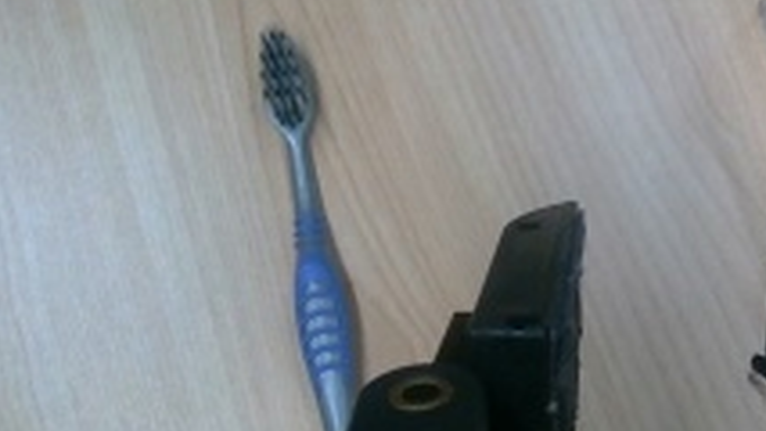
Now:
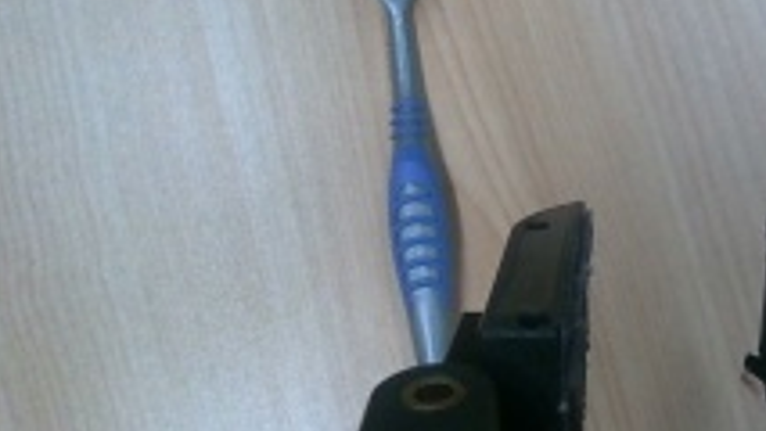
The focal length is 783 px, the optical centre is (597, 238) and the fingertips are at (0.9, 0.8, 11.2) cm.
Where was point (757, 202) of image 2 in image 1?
[614, 277]
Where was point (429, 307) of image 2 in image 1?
[334, 386]
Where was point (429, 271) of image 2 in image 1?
[333, 355]
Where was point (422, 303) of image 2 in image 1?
[328, 384]
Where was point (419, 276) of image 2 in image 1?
[324, 361]
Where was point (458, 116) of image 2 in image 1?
[353, 225]
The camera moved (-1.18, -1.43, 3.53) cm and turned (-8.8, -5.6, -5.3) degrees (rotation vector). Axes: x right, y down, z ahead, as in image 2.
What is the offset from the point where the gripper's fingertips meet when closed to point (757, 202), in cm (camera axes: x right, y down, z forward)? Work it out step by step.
In image 1: (614, 277)
Lens distortion: small
With the camera's turn undone = (614, 277) rotated by (8.8, 5.6, 5.3) degrees = (693, 161)
Shift in x = 693 - 757 = -64 px
Pixels from centre = 693 - 597 = 96 px
Depth = (focal length * move right - pixels from centre * move ahead) / shift = (783 * (-1.18) - 96 * 3.53) / (-64) = (-923.94 - 338.88) / (-64) = -1262.82 / (-64) = 19.7 cm
Right of the camera = (x - centre x) * depth / focal length = (757 - 597) * 19.7 / 783 = 4.0 cm
Down from the camera = (y - centre y) * depth / focal length = (202 - 238) * 19.7 / 783 = -0.9 cm
Offset = (right, down, depth) - fingertips = (4.0, -0.9, 19.7) - (0.9, 0.8, 11.2) = (3.1, -1.7, 8.5) cm
If I closed now, would that point be between the fingertips? no
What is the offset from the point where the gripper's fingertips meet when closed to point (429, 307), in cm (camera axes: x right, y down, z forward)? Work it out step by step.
In image 1: (334, 386)
Lens distortion: small
With the camera's turn undone = (334, 386) rotated by (8.8, 5.6, 5.3) degrees = (413, 241)
Shift in y = 241 - 307 = -66 px
Pixels from centre = 241 - 238 = 3 px
Depth = (focal length * move down - pixels from centre * move ahead) / shift = (783 * (-1.43) - 3 * 3.53) / (-66) = (-1119.69 - 10.59) / (-66) = -1130.28 / (-66) = 17.1 cm
Right of the camera = (x - centre x) * depth / focal length = (429 - 597) * 17.1 / 783 = -3.7 cm
Down from the camera = (y - centre y) * depth / focal length = (307 - 238) * 17.1 / 783 = 1.5 cm
Offset = (right, down, depth) - fingertips = (-3.7, 1.5, 17.1) - (0.9, 0.8, 11.2) = (-4.6, 0.7, 5.9) cm
If I closed now, would that point be between the fingertips? no
